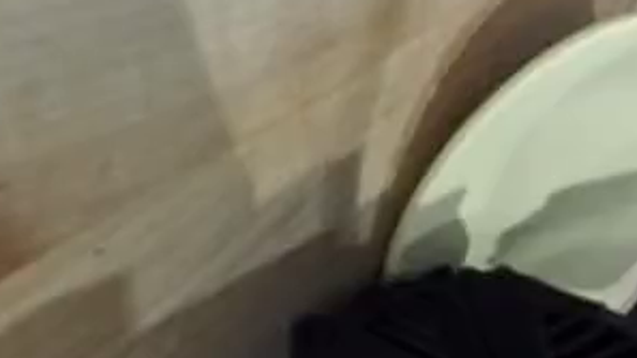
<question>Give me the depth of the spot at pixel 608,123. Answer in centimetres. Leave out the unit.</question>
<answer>20.1</answer>
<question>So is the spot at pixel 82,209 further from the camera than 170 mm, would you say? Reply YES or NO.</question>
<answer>NO</answer>
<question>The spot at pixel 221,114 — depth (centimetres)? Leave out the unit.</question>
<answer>12.7</answer>
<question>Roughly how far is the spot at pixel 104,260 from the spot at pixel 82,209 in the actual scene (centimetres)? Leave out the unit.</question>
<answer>1.1</answer>
